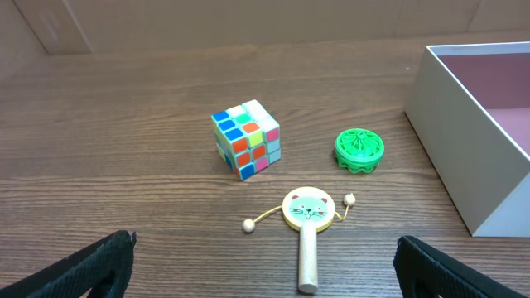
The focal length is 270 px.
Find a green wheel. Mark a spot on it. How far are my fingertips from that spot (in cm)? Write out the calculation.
Where the fingertips would meet: at (263, 245), depth ≈ 9.5 cm
Green wheel: at (359, 146), depth ≈ 29.5 cm
Forward = object depth - fingertip depth = 29.5 - 9.5 = 20.0 cm
Right of the fingertips ≈ 10.4 cm
Down from the fingertips ≈ -3.8 cm
Total distance = √(forward² + right² + down²) = √(20.0² + 10.4² + (-3.8)²) = 22.9 cm
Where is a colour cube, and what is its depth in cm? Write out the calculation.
Pixel: (245, 125)
Opposite edges: (233, 107), (263, 168)
Apparent size = √((263 - 233)² + (168 - 107)²) = 68 px
Actual size ≈ 7.6 cm
Depth = focal length × actual size / apparent size = 270 × 7.6 / 68 = 30.2 cm
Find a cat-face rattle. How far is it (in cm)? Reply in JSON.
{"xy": [308, 205], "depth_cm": 26.0}
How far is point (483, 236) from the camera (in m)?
0.236
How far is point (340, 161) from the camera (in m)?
0.300
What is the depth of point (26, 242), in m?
0.262
